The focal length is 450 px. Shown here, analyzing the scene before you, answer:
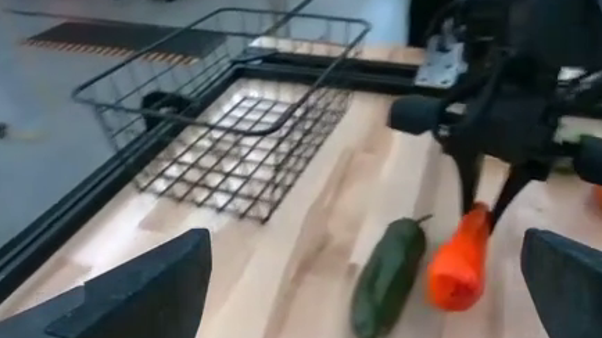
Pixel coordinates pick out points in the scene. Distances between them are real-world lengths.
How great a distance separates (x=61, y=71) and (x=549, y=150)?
318.1 centimetres

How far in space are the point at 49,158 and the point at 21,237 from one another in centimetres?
190.0

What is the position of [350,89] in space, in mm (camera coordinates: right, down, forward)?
(75, -120, 672)

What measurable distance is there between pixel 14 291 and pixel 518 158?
1.405 ft

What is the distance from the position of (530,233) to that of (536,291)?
0.045 feet

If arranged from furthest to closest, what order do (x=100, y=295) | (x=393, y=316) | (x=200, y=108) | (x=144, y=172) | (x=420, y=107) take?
(x=200, y=108), (x=144, y=172), (x=420, y=107), (x=393, y=316), (x=100, y=295)

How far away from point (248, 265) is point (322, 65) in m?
0.399

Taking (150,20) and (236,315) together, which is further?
(150,20)

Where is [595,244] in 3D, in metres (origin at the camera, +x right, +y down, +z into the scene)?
(0.272, 0.070, 0.396)

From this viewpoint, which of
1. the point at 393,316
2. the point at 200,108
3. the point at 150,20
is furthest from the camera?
the point at 150,20

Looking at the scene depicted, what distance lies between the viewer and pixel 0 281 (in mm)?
398

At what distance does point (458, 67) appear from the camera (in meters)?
0.656

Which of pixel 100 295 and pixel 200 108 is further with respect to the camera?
pixel 200 108

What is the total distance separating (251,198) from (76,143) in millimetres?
2028

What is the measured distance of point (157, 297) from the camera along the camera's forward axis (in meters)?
0.081

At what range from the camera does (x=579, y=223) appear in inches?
16.46

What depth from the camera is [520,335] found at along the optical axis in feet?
1.085

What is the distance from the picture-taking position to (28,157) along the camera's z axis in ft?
7.072

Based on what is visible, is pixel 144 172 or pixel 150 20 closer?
pixel 144 172

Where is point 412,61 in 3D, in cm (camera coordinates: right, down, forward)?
(18.2, -17.5, 72.1)

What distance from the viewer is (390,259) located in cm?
35.8

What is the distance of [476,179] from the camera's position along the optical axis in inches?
14.29

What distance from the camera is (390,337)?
0.341 m
